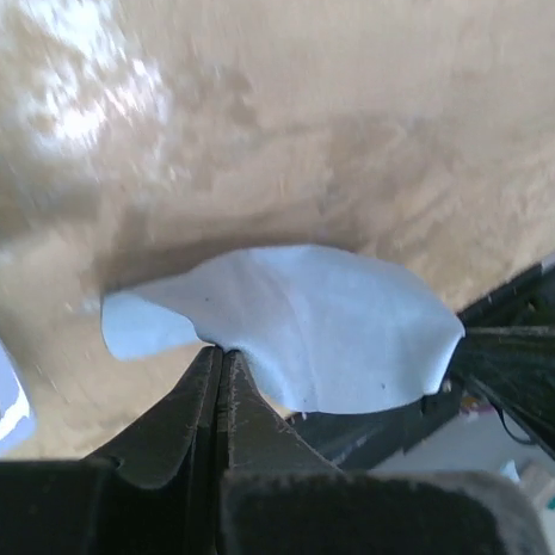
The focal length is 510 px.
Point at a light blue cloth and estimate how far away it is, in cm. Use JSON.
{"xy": [341, 328], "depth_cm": 19.3}
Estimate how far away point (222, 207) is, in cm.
21.4
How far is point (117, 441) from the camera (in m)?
0.084
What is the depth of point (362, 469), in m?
0.395
